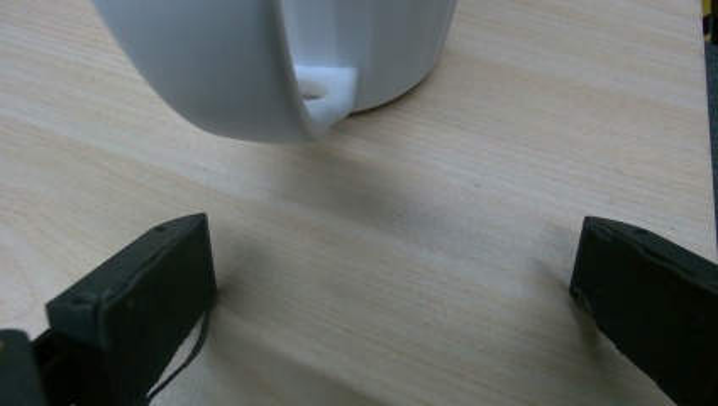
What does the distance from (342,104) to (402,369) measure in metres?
0.07

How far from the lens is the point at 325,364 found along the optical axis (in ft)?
0.30

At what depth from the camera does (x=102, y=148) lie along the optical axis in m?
0.12

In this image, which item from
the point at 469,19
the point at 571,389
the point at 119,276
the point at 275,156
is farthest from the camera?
the point at 469,19

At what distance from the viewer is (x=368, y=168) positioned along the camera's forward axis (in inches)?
4.54

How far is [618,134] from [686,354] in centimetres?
8.3

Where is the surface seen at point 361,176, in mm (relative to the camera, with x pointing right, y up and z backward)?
(1, 8, -114)

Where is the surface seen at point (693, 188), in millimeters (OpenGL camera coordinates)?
(102, 4, -112)

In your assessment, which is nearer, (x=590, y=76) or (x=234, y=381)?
(x=234, y=381)

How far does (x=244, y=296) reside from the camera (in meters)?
0.10

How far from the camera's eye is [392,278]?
0.330 feet

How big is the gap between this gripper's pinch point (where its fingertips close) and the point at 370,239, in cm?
1.0

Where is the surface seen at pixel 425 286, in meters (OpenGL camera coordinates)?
(0.018, -0.023, -0.100)

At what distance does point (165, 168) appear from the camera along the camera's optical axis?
0.379 feet

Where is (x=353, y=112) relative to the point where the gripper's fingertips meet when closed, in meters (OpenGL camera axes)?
(-0.011, 0.037, -0.012)

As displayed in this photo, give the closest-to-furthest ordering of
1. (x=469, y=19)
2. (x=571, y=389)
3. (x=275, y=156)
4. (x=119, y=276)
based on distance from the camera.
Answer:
(x=119, y=276) < (x=571, y=389) < (x=275, y=156) < (x=469, y=19)

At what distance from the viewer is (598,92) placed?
5.03 inches

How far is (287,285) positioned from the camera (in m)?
0.10

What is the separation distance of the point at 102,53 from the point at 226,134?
0.369 feet

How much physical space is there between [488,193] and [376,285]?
0.04 m

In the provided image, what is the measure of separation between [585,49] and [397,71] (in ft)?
0.26

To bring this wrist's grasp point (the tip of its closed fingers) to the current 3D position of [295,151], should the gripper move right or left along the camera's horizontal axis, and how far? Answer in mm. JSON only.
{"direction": "left", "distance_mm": 29}

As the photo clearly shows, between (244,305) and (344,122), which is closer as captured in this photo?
(244,305)

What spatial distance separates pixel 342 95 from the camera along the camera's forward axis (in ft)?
0.31

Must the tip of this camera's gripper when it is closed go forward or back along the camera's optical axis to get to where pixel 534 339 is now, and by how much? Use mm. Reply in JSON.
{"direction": "back", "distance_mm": 18}

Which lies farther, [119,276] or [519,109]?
[519,109]

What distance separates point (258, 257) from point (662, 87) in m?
0.15
